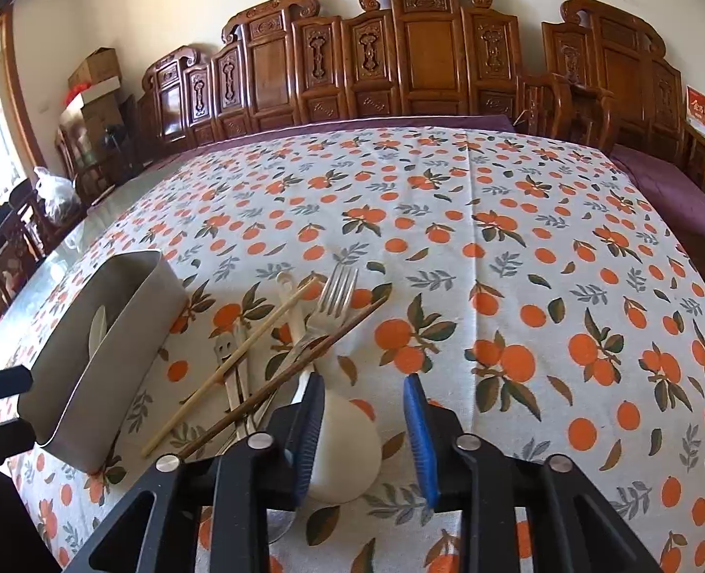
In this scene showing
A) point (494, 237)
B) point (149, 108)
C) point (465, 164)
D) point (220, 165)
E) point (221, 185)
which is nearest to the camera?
point (494, 237)

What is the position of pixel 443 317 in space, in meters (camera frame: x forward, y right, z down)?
(0.211, 0.064, 0.021)

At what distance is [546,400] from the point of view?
0.15m

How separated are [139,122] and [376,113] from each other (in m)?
1.59

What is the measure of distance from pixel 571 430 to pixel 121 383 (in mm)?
316

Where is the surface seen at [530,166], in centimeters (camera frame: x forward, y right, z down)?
(38.2, 26.0, -18.3)

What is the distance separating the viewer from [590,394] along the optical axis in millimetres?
144

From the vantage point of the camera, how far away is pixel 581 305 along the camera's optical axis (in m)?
0.20

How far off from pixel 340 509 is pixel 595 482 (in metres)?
0.14

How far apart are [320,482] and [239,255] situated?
247mm

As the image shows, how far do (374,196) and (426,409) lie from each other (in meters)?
0.30

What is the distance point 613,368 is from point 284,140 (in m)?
0.70

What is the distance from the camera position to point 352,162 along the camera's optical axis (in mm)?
454

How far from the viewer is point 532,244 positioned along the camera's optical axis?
0.834 ft

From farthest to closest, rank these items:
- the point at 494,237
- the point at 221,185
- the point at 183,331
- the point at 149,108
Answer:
the point at 149,108 > the point at 221,185 > the point at 494,237 > the point at 183,331

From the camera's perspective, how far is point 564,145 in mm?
454

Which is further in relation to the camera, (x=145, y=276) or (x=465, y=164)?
(x=465, y=164)

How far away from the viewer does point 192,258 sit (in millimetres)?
331

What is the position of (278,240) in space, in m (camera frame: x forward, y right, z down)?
(0.320, -0.078, -0.049)

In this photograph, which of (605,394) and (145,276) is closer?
(605,394)

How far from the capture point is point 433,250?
26.6 centimetres

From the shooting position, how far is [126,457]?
0.16 meters
